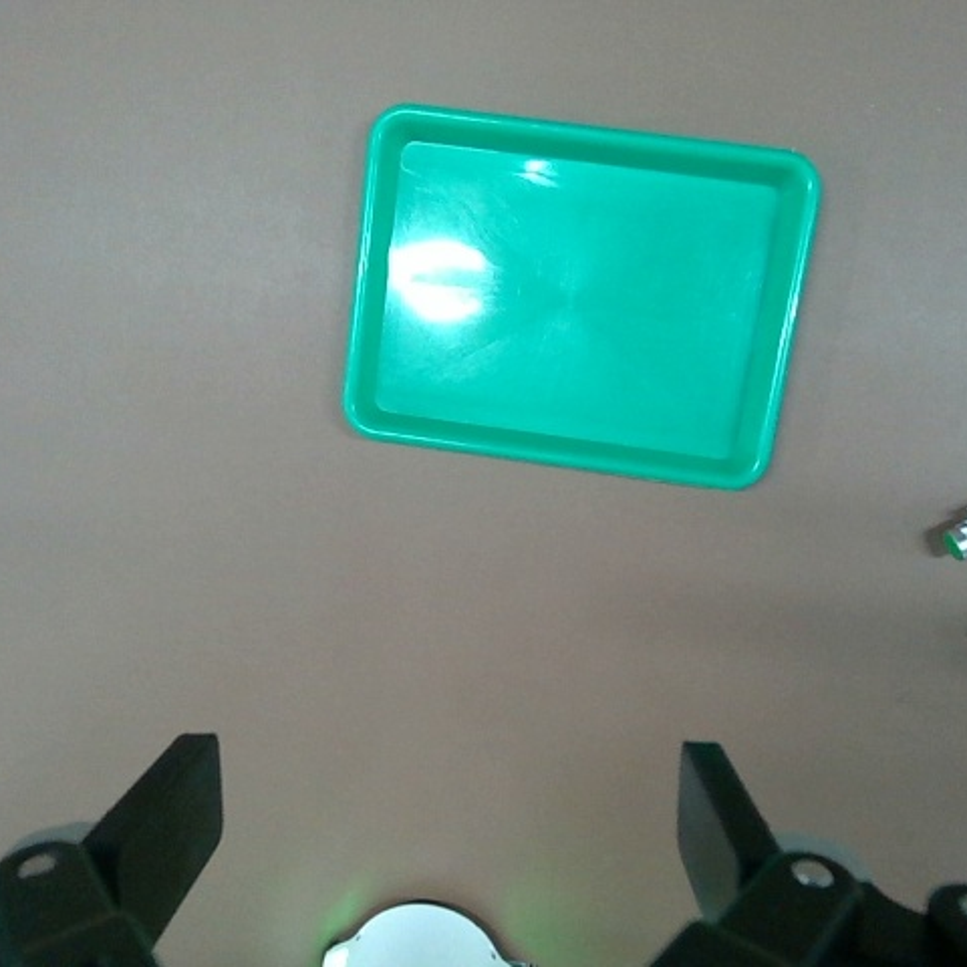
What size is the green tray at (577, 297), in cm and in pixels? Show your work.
Physical size ~ 33.2 cm
Edge pixels: (360, 271), (792, 324)
Size in the image = sqrt((792 - 360)**2 + (324 - 271)**2) = 435 px
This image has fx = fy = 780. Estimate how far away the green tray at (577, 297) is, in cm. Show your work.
Depth = focal length * physical size / size in the image = 780 * 33.2 / 435 = 59.5 cm
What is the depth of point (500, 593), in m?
0.662
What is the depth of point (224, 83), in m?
0.605
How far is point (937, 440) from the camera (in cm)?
61.8
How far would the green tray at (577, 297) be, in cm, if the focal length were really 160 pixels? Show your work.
Depth = focal length * physical size / size in the image = 160 * 33.2 / 435 = 12.2 cm
